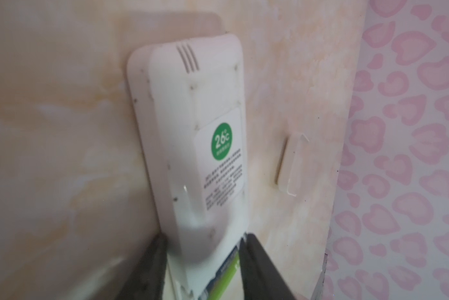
[request] What would the white remote measure tip to tip (centimetres)?
[reply] The true length of the white remote, not its pixel size, is 10.0 centimetres.
[request] what is distance of the white remote to the camera
I need it in centimetres.
[reply] The white remote sits 7.7 centimetres from the camera.
[request] How far is the green battery from where the picture was taken (centimetres)?
[reply] Along the camera's viewing axis, the green battery is 11.4 centimetres out.
